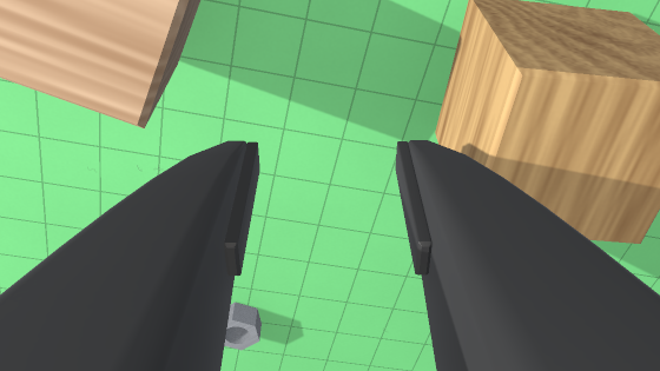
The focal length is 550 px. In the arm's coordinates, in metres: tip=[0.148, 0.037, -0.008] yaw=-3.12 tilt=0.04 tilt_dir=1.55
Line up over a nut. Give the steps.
Nut: pixel (246, 320)
Spot straight below the gripper: (327, 84)
Gap right in the picture ≈ -0.025 m
Gap up in the picture ≈ -0.079 m
Picture right, in the arm's axes = (cos(yaw), sin(yaw)) = (cos(-3.12), sin(-3.12)) = (-1.000, -0.022)
Picture up, in the arm's axes = (-sin(yaw), cos(yaw)) = (0.022, -1.000)
Move = gap right × picture right + gap up × picture up = -0.025 × (-1.000, -0.022) + (-0.079) × (0.022, -1.000) = (0.023, 0.080) m
Goal = tip + move = (0.148, 0.037) + (0.023, 0.080) = (0.171, 0.117) m
Length of the move = √(0.023² + 0.080²) = 0.083 m
Lined up before moving (within 0.02 m)? 0.083 ≥ 0.02, so no
